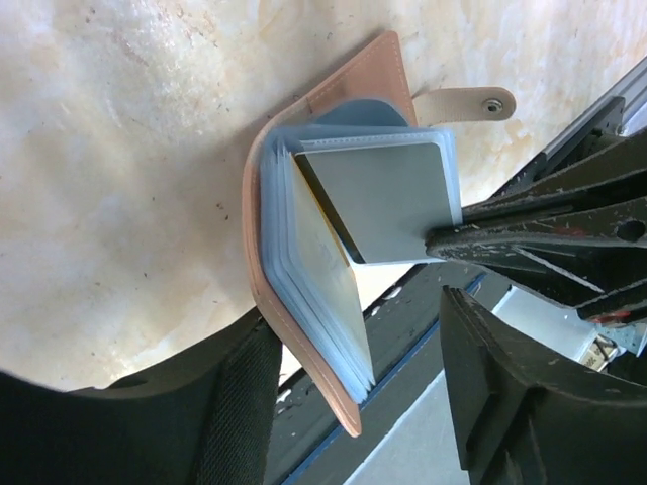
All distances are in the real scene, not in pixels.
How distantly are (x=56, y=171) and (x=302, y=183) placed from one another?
2.93 inches

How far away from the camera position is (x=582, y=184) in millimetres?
161

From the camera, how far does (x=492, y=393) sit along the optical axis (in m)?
0.088

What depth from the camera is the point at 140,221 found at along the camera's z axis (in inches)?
6.03

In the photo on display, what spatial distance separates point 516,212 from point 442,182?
4.0cm

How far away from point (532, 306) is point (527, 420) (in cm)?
45.0

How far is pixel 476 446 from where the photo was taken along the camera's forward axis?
0.099 meters

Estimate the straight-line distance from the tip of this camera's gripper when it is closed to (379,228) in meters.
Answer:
0.050

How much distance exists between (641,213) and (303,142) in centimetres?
12.2

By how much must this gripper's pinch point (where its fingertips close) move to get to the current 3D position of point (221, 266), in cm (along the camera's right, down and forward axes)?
(-5.6, -1.0, 3.3)

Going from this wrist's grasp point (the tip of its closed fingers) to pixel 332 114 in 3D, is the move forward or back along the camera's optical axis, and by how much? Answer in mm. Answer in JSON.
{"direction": "forward", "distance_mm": 25}

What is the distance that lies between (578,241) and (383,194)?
7.6 cm

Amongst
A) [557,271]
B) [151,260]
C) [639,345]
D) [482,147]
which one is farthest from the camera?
[639,345]

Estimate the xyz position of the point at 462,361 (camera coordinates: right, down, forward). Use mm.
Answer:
(38, 32, 114)

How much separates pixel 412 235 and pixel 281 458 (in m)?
0.152

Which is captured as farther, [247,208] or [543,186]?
[543,186]

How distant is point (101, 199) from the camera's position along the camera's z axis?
0.143 metres

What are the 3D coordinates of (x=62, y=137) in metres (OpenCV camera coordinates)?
(-0.073, -0.029, 0.130)

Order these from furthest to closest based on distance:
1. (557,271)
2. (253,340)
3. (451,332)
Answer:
(557,271)
(451,332)
(253,340)

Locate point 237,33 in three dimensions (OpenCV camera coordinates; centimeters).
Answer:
(-2.9, -7.1, 15.2)

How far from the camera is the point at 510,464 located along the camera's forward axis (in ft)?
0.252

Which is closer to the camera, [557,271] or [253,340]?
[253,340]

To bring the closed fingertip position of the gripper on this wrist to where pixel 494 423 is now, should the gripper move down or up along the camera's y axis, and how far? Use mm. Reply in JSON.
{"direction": "down", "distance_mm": 18}

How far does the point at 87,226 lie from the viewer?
0.468 feet

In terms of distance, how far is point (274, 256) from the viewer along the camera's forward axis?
123 mm

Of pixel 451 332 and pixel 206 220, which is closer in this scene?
pixel 451 332

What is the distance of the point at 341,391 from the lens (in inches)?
5.90
